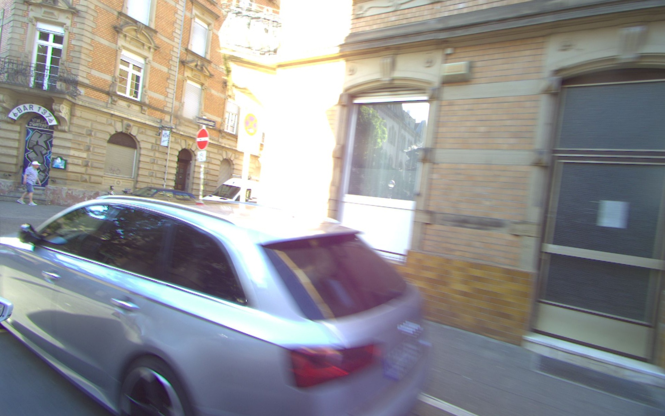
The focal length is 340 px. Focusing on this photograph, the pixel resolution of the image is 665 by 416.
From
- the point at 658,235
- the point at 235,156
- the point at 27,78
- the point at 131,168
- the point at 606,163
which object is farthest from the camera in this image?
the point at 235,156

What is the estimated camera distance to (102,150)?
16263 mm

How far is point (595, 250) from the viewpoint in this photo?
4125 mm

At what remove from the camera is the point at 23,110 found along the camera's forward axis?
47.4 ft

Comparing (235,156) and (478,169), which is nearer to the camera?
(478,169)

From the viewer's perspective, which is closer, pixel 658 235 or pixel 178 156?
pixel 658 235

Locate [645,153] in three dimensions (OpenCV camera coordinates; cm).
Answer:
(354, -70, 389)

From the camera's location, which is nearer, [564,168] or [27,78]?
[564,168]

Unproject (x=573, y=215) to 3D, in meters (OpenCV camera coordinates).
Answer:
(2.98, -0.02, 4.25)

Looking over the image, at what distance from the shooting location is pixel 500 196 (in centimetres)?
453

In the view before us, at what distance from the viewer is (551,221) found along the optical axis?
4.34 meters

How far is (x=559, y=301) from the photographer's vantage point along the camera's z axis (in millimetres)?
4256

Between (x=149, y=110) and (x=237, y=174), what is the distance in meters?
6.89

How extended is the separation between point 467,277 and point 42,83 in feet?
63.1

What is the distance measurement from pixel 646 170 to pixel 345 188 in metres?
4.01

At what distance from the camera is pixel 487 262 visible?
459cm

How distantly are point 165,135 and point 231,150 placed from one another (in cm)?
532

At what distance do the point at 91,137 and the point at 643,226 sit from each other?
19.3m

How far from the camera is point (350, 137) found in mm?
6027

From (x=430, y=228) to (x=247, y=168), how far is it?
21.1 m

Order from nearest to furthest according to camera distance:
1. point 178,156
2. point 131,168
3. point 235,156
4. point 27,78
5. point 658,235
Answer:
1. point 658,235
2. point 27,78
3. point 131,168
4. point 178,156
5. point 235,156

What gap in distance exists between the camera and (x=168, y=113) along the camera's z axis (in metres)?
18.7

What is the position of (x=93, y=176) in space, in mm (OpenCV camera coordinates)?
(-11323, -1824, 16086)
